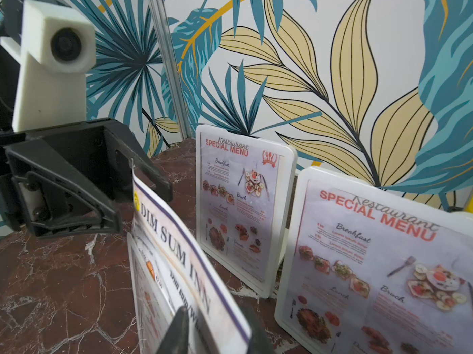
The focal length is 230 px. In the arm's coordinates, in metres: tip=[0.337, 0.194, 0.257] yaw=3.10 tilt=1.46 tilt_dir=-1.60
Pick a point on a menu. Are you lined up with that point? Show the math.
Menu: at (402, 295)
Where the gripper would land if lowered straight down: (214, 316)
Error right in the image: about 0.146 m
Error up in the image: about 0.060 m
Image right, in the arm's axes = (cos(yaw), sin(yaw)) = (cos(3.10), sin(3.10)) = (-0.999, 0.042)
Image up, in the arm's axes = (-sin(yaw), cos(yaw)) = (-0.042, -0.999)
Move = error right * image right + error up * image up = 0.146 * (-0.999, 0.042) + 0.060 * (-0.042, -0.999) = (-0.148, -0.054) m
Goal = tip + move = (0.337, 0.194) + (-0.148, -0.054) = (0.189, 0.140) m
Distance to move = sqrt((-0.148)^2 + (-0.054)^2) = 0.158 m
Lined up (within 0.02 m)? 0.158 >= 0.02, so no
